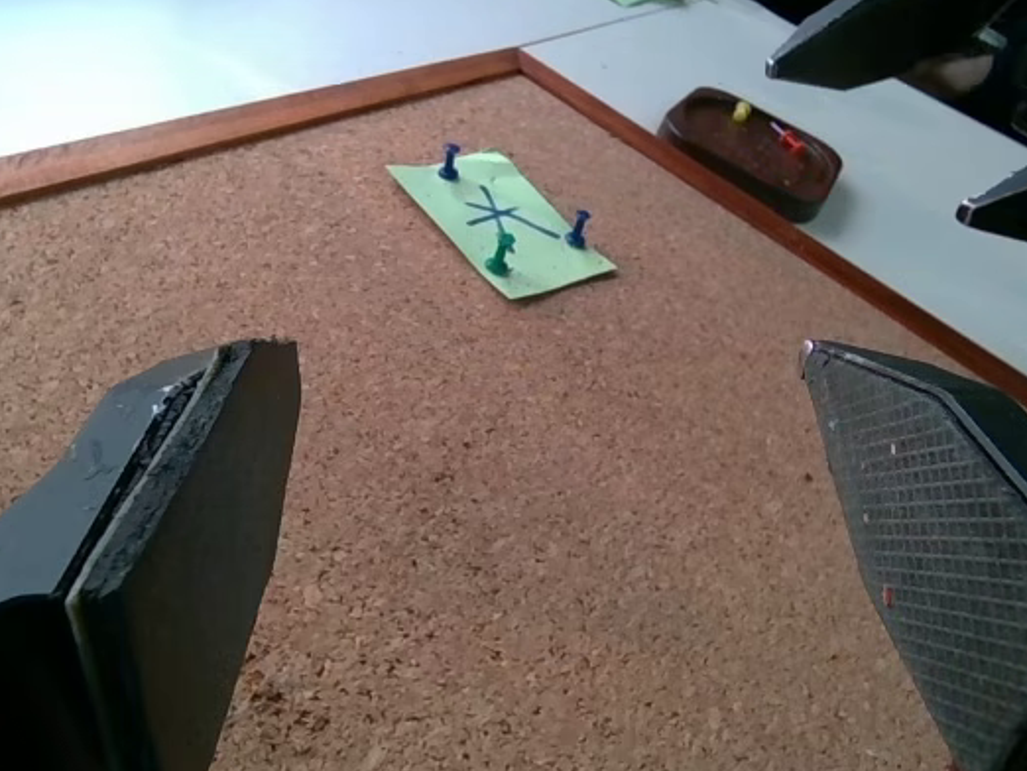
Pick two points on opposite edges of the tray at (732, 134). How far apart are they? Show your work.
Real size ≈ 9.0 cm
Opposite edges: (679, 100), (827, 194)
Size in pixels = √((827 - 679)² + (194 - 100)²) = 175 px
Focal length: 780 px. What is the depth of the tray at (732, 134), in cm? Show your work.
Distance from the camera = focal length × real size / size in pixels = 780 × 9.0 / 175 = 40.1 cm
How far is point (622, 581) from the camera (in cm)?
18.3
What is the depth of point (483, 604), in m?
0.17
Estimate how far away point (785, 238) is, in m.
0.33
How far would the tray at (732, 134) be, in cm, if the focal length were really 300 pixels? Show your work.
Distance from the camera = focal length × real size / size in pixels = 300 × 9.0 / 175 = 15.4 cm
